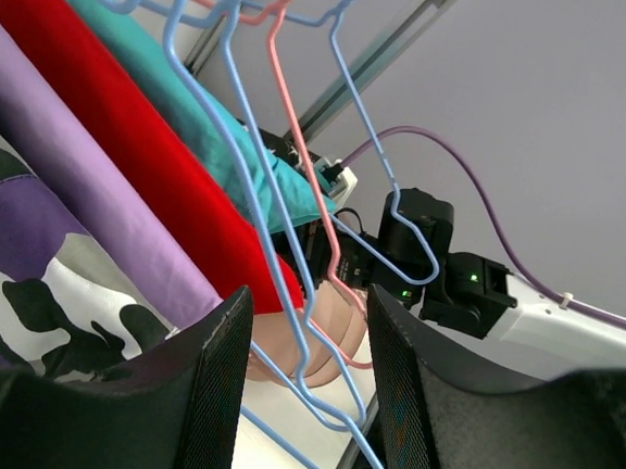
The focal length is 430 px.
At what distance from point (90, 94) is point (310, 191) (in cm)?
17.3

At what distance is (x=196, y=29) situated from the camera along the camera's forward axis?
0.82 metres

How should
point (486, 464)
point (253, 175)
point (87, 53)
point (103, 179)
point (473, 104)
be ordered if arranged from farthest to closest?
1. point (473, 104)
2. point (253, 175)
3. point (87, 53)
4. point (103, 179)
5. point (486, 464)

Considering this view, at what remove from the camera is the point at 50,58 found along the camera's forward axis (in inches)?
11.06

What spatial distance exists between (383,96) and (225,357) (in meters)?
0.69

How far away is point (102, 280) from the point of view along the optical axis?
202 millimetres

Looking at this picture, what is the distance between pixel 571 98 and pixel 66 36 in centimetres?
63.4

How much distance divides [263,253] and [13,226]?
0.14 m

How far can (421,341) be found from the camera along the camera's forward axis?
0.10m

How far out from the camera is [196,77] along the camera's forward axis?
36.07 inches

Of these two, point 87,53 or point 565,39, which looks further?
point 565,39

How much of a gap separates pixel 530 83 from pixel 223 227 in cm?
55.5

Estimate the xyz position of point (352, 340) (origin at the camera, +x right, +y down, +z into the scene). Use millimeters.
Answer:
(57, 152, 606)

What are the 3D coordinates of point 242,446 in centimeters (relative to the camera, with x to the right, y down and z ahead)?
(-8.8, 26.7, 52.5)

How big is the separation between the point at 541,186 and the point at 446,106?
0.20 meters

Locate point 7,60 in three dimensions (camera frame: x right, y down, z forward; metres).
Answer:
(-0.167, -0.095, 0.232)

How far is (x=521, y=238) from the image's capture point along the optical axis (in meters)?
0.73

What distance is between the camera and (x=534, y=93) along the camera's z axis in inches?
24.77

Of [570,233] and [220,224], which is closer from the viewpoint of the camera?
[220,224]

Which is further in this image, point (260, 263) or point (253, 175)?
point (253, 175)

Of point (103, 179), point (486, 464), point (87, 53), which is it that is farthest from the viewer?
point (87, 53)

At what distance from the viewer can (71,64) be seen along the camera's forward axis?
279 mm

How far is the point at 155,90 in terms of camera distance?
0.33 meters
